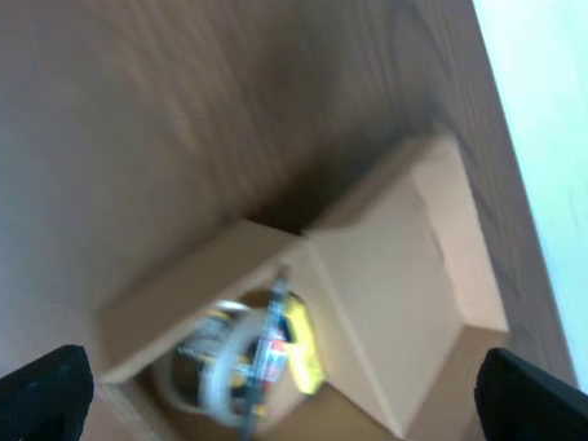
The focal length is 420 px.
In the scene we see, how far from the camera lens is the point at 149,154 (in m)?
0.299

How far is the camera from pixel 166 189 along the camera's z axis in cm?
30.9

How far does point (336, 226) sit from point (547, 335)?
0.494 meters

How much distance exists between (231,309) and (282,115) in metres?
0.162

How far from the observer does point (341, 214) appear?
28.9 cm

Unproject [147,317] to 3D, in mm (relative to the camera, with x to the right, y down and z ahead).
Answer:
(-91, 60, 258)

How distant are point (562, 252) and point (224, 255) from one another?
47.2cm

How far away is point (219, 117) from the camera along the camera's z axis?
321mm

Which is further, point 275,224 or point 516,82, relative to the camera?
point 516,82

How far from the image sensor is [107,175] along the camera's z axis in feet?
0.941

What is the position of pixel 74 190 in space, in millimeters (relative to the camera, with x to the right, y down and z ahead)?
(-148, -20, 278)

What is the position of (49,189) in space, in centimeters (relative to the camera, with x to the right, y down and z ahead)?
(-16.1, -2.0, 27.0)

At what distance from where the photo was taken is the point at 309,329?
0.358 m

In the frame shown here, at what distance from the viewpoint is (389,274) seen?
0.327 meters

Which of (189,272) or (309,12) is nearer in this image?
(189,272)

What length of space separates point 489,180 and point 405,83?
0.169 meters

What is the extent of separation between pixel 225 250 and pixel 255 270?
59 mm

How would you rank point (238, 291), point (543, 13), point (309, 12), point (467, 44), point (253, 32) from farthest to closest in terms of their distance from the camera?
1. point (467, 44)
2. point (543, 13)
3. point (309, 12)
4. point (253, 32)
5. point (238, 291)

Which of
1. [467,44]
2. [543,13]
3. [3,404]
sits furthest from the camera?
[467,44]

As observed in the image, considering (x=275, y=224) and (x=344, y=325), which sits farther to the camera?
(x=275, y=224)

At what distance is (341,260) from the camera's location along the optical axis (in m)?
0.284

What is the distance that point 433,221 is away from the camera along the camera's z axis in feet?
1.181

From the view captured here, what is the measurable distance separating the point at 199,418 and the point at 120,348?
133 mm
